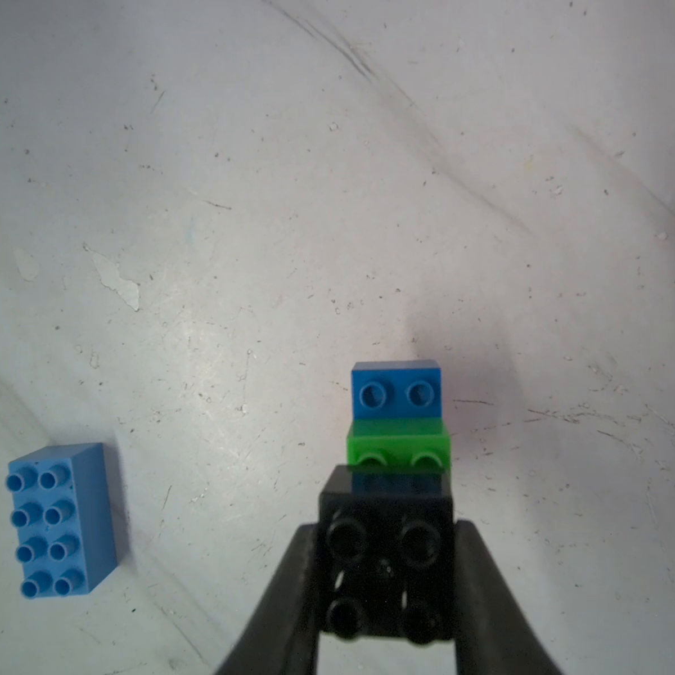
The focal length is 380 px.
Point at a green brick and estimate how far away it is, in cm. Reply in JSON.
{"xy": [409, 441], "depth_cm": 11.4}
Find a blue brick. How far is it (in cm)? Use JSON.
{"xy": [57, 481], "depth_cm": 17.6}
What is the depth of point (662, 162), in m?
0.180
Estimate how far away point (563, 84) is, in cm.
17.9
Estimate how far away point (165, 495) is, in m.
0.199
